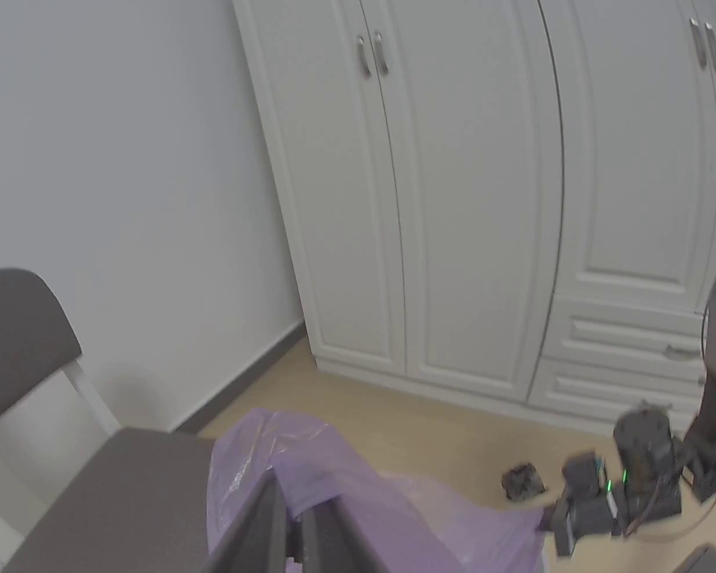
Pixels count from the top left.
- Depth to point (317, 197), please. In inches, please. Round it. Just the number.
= 35
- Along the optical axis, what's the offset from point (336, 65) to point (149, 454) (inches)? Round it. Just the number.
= -14
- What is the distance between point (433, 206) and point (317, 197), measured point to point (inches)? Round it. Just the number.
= 14
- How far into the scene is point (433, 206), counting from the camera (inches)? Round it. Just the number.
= 30
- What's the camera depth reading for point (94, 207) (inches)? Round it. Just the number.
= 23
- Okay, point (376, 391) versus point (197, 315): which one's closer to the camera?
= point (197, 315)
